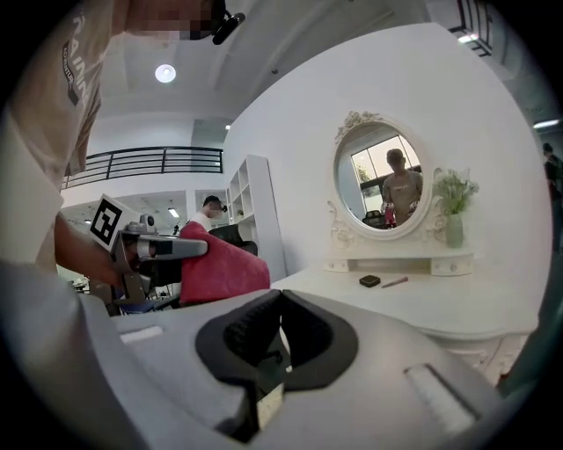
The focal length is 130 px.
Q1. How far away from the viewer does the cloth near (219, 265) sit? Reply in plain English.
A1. The cloth near (219, 265) has a depth from the camera of 0.6 feet.

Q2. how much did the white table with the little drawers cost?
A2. can't tell from the photo

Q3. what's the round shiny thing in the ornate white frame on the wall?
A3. mirror

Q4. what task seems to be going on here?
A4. wiping down a vanity with a cloth, it seems

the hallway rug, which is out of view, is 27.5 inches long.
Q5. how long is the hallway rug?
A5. 27.5 inches

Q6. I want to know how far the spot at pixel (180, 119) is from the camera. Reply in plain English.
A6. The image puts the spot at pixel (180, 119) at a depth of 9.4 feet.

